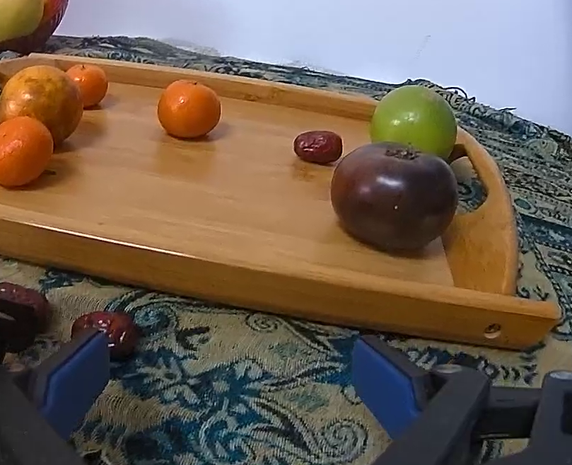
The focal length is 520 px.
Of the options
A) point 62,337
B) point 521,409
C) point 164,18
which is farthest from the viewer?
point 164,18

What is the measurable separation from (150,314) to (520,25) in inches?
26.14

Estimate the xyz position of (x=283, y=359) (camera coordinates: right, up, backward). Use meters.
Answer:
(-0.001, -0.050, -0.204)

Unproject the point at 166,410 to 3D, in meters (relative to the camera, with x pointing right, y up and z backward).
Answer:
(-0.041, -0.063, -0.177)

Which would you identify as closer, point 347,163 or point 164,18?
point 347,163

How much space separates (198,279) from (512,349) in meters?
0.148

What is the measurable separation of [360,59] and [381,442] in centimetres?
60.9

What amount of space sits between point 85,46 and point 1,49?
124mm

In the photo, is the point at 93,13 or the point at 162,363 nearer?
the point at 162,363

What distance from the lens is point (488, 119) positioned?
1.810 ft

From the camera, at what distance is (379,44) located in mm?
686

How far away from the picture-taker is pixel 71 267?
22.0cm

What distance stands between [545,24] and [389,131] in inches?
19.40

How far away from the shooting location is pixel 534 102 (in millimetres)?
696

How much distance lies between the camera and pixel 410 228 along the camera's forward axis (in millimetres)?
248

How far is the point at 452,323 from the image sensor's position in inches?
8.54

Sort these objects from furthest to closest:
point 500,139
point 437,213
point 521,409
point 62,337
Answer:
1. point 500,139
2. point 437,213
3. point 62,337
4. point 521,409

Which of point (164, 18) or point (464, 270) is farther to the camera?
point (164, 18)

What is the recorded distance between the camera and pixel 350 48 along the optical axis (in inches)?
27.27

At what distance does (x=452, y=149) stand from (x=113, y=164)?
8.37 inches

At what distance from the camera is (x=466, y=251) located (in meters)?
0.263

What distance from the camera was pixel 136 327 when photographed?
0.205 meters

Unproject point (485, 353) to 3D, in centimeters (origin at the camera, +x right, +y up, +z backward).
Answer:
(9.1, -5.5, -22.4)
